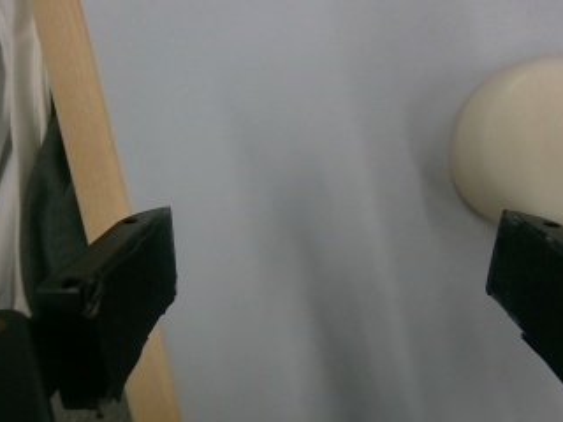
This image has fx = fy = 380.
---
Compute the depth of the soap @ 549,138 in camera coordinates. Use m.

0.132 meters

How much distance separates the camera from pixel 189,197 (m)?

0.178 meters

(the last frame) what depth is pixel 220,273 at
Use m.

0.178 meters

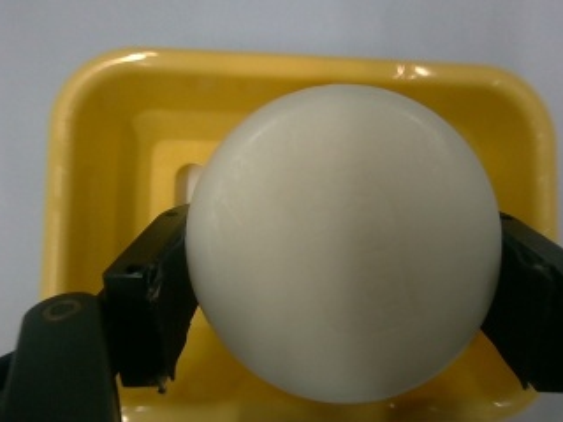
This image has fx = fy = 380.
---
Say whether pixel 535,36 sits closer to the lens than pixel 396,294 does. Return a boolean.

False

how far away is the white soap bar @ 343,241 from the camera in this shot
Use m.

0.066 meters

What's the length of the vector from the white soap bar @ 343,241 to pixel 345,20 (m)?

0.101 meters

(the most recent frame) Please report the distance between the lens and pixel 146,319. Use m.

0.065 meters

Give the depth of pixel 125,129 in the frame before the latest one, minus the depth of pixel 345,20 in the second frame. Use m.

0.045 meters

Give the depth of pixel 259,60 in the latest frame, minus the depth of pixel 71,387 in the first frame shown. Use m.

0.030 meters

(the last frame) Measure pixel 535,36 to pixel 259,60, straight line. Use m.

0.111 meters

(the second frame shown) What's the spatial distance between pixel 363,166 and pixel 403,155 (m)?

0.007 meters

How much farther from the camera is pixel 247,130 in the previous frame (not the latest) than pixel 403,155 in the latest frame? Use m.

0.111 meters

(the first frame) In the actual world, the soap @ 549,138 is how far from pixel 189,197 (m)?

0.147 meters

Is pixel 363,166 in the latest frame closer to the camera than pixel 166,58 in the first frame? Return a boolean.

True

